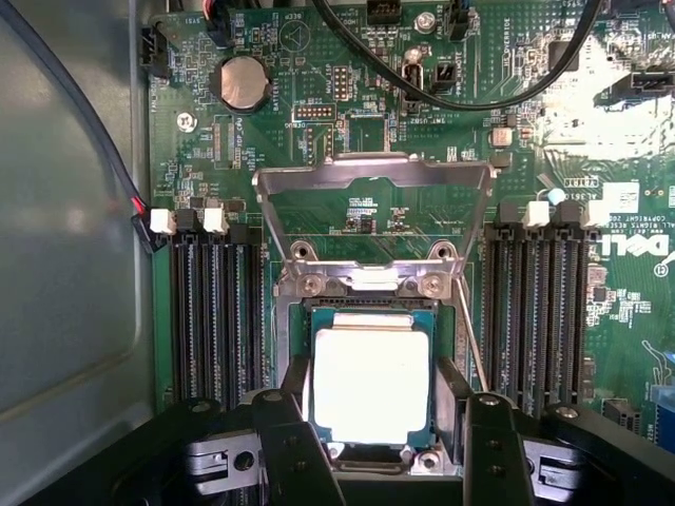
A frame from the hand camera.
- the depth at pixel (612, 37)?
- Maybe 15.5 centimetres.
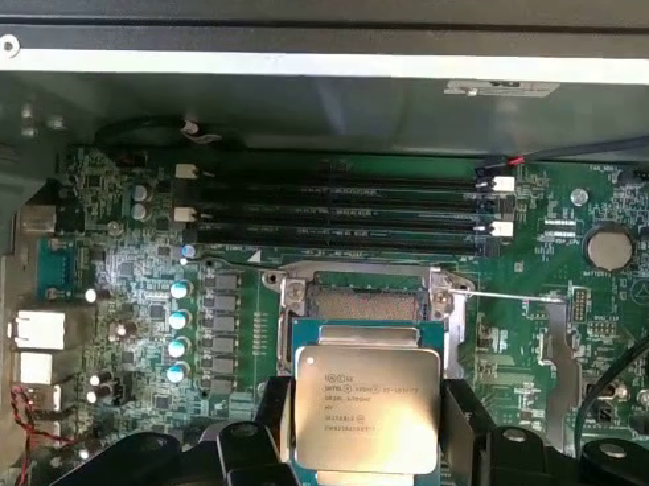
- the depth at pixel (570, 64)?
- Maybe 10.4 centimetres.
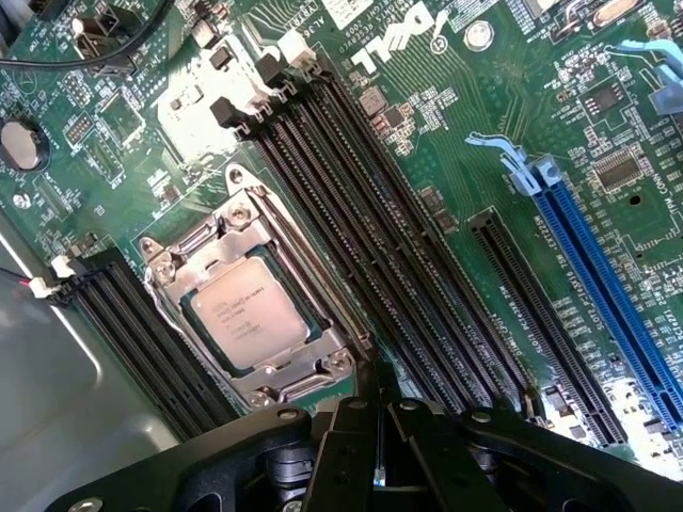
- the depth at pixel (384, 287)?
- Maybe 15.1 centimetres.
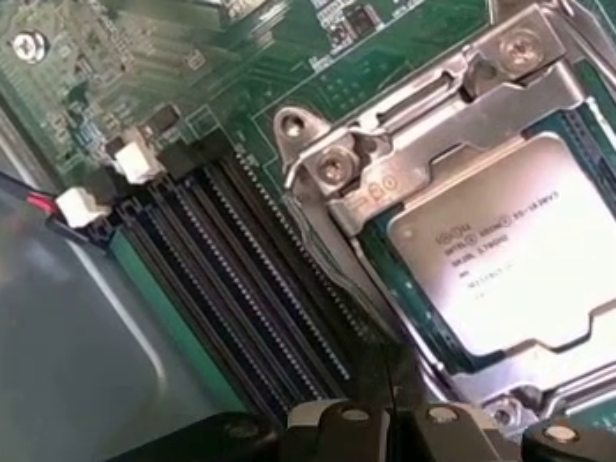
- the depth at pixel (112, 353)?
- Maybe 17.6 centimetres.
